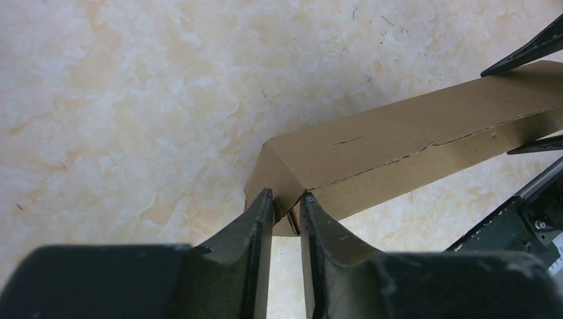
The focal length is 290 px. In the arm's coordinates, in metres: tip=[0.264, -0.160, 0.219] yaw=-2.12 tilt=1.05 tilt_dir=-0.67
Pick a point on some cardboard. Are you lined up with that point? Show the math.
Cardboard: pixel (364, 157)
Spot straight below the gripper: (286, 196)
Error right in the image ≈ 0.042 m
Error up in the image ≈ 0.021 m
Image right, in the arm's axes = (cos(yaw), sin(yaw)) = (cos(-2.12), sin(-2.12)) = (-0.522, -0.853)
Image up, in the arm's axes = (-sin(yaw), cos(yaw)) = (0.853, -0.522)
Move = error right * image right + error up * image up = 0.042 * (-0.522, -0.853) + 0.021 * (0.853, -0.522) = (-0.004, -0.047) m
Target = tip + move = (0.264, -0.160) + (-0.004, -0.047) = (0.260, -0.207) m
Length of the move = sqrt((-0.004)^2 + (-0.047)^2) = 0.047 m
Lined up (within 0.02 m)? 0.047 >= 0.02, so no
